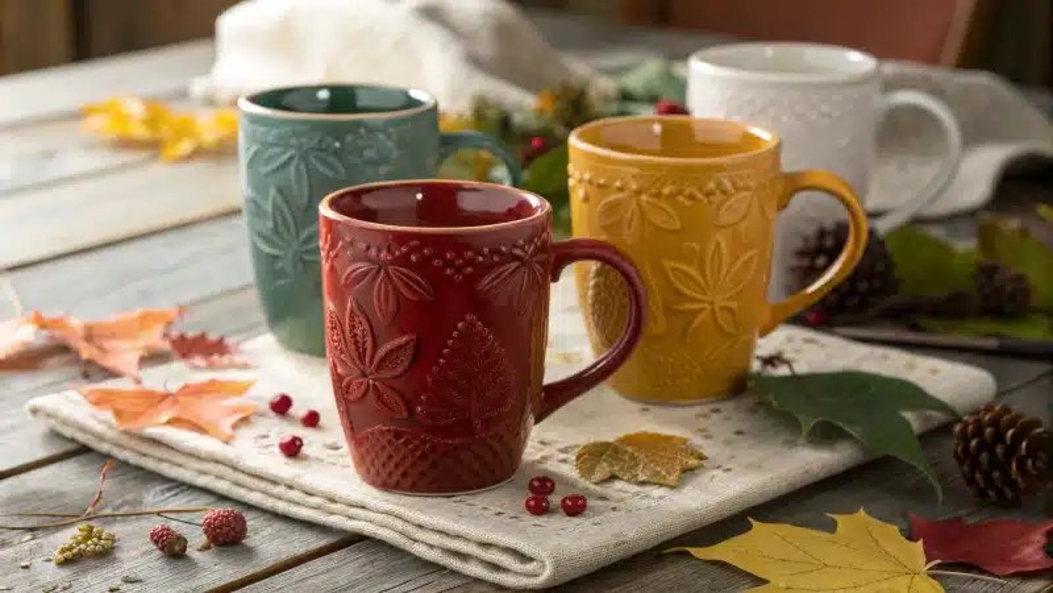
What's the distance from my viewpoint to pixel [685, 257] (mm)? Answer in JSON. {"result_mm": 823}
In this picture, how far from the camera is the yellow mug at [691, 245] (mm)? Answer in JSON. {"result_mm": 822}
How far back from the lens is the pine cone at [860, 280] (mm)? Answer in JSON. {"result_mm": 949}
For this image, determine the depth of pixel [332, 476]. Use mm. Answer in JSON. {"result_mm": 759}
